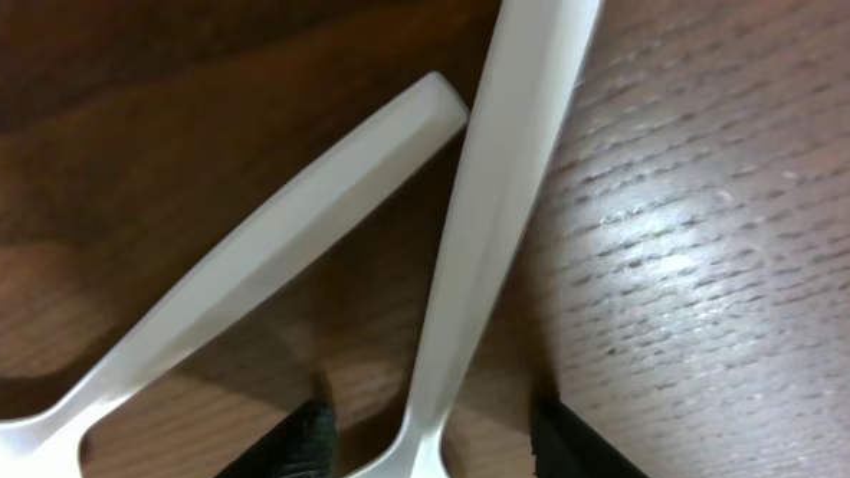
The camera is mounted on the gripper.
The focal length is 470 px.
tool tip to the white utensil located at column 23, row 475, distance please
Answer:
91 mm
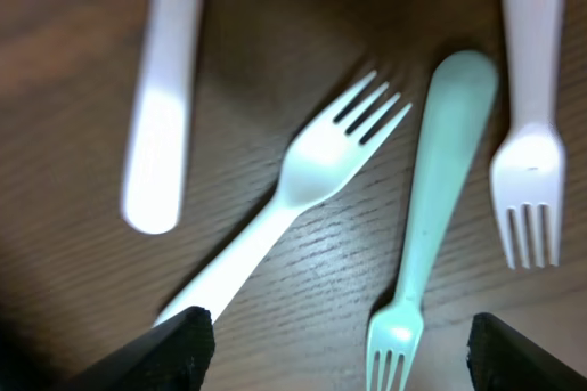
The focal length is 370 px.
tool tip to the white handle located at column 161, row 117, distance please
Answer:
102 mm
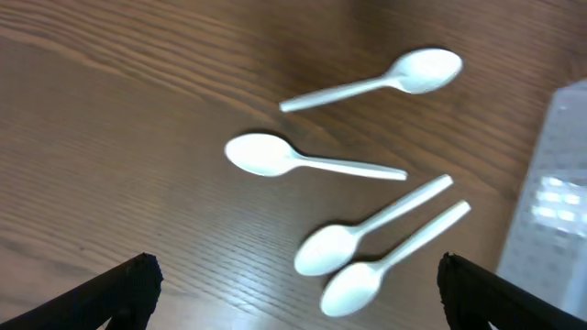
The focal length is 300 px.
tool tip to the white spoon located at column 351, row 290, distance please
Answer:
207 mm
